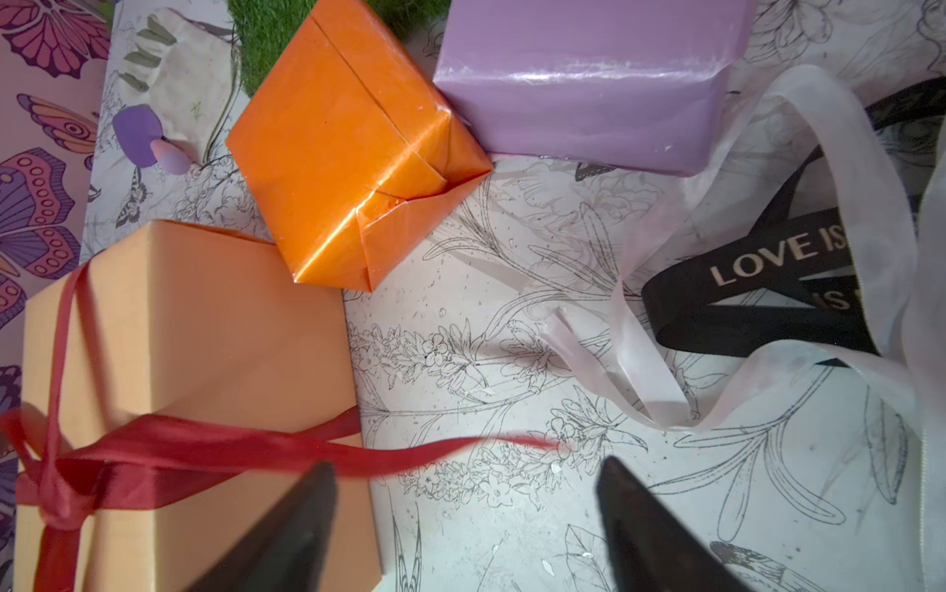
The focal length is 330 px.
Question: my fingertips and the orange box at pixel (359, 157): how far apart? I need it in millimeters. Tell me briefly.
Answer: Something like 166 mm.

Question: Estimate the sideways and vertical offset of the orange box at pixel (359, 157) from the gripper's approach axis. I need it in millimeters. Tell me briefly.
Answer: Move 62 mm to the left and 66 mm up.

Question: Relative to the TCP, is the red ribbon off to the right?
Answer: nope

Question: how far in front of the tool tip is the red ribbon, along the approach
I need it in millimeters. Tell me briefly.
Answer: Something like 40 mm.

